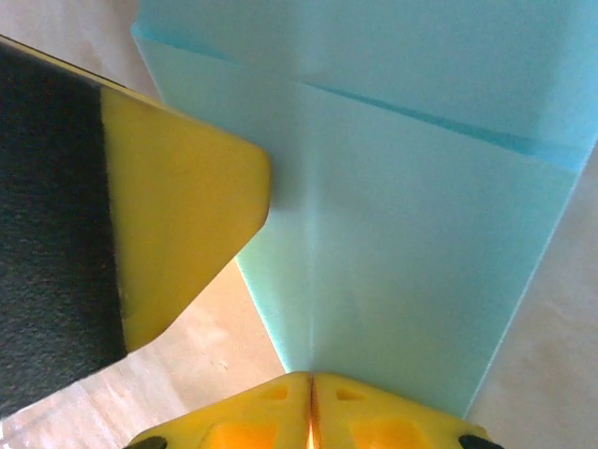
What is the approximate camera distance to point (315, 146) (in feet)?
0.27

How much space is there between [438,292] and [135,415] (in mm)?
121

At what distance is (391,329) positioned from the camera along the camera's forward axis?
3.10 inches

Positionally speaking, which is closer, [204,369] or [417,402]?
[417,402]

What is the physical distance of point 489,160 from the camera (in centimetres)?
6.3

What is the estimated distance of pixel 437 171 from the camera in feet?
0.22

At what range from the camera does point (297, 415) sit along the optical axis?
6.9cm

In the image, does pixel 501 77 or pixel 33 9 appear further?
pixel 33 9

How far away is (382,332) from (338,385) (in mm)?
13

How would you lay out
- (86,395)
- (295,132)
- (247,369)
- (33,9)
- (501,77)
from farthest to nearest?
1. (86,395)
2. (33,9)
3. (247,369)
4. (295,132)
5. (501,77)

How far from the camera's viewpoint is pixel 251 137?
0.09 metres

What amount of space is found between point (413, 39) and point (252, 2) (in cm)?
3.5

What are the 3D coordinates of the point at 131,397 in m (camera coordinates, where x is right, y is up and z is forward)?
(-0.057, -0.058, 0.143)

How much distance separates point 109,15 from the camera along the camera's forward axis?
0.359 feet

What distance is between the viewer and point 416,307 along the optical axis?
0.245 ft

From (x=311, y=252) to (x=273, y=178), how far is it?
17 millimetres

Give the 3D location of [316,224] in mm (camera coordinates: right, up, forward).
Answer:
(4, 0, 84)

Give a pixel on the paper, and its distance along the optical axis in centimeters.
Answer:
[423, 220], 7.1 centimeters
